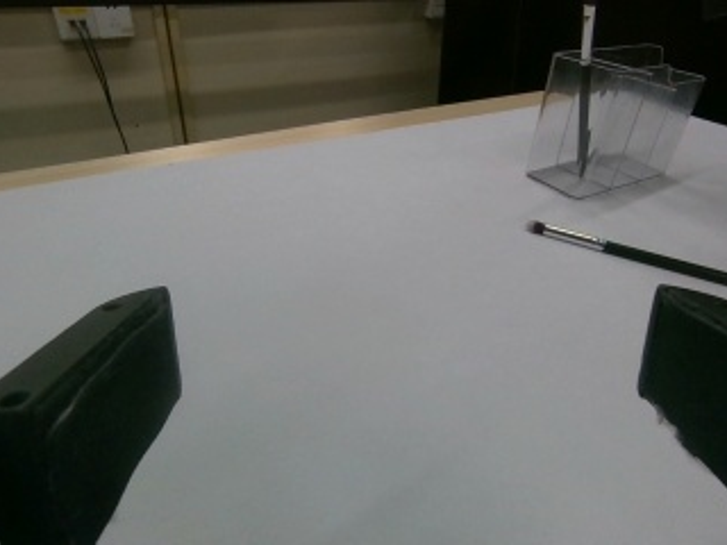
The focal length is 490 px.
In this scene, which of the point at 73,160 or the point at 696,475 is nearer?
the point at 696,475

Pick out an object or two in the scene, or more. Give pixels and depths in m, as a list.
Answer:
- organizer (628, 126): 0.375 m

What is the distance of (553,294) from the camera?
289 millimetres

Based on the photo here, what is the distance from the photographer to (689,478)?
19.3 cm

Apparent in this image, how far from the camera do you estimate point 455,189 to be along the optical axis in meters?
0.400

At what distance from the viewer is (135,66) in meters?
1.307

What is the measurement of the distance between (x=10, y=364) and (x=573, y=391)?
26.0cm

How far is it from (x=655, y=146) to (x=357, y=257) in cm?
28.5

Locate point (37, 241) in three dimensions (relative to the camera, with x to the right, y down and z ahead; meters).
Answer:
(-0.206, -0.019, 0.307)

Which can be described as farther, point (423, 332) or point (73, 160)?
point (73, 160)

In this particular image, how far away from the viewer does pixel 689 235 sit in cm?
35.8

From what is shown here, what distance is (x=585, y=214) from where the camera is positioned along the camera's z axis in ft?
1.235

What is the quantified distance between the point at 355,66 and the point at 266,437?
1.643m

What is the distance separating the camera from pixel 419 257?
31.3 cm

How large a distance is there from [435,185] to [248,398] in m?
0.254

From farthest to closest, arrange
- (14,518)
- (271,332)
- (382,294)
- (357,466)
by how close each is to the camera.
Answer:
(382,294) > (271,332) > (357,466) > (14,518)

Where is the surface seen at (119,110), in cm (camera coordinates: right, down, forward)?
(-66.8, -44.4, 133.8)

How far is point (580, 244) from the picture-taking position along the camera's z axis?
0.337 m
